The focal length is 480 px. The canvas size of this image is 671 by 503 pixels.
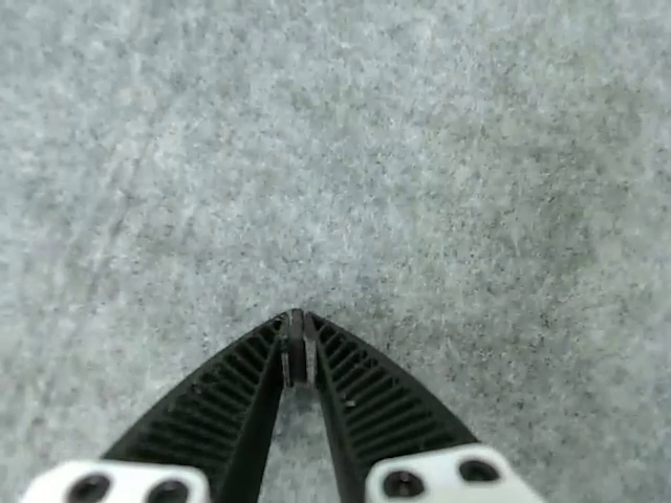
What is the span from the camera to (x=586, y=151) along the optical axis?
133 mm

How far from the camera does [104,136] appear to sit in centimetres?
12.5

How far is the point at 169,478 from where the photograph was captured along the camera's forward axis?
0.071 meters

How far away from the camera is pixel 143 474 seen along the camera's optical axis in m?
0.072

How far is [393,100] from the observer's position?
0.426 feet

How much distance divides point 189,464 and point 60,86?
10.2 centimetres

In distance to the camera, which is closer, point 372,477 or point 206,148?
point 372,477

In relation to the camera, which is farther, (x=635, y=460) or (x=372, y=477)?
(x=635, y=460)

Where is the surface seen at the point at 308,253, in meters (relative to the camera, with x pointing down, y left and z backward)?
(0.002, 0.004, -0.128)

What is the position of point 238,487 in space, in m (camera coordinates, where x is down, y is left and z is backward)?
(0.041, 0.015, -0.082)

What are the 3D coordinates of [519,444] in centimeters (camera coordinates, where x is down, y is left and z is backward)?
(5.4, -5.3, -13.1)

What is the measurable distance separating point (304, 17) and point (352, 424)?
10.4cm

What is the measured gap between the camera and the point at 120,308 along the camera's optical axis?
12.5 cm

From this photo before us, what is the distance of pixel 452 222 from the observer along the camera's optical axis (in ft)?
0.428

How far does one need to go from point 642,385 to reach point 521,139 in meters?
0.076

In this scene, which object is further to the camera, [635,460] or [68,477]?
[635,460]

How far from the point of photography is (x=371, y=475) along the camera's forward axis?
72 millimetres

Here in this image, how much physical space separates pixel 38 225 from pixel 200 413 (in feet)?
0.236

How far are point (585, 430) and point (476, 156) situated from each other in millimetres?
81

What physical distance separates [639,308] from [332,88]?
0.105 metres

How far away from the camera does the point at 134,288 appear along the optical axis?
0.411 ft
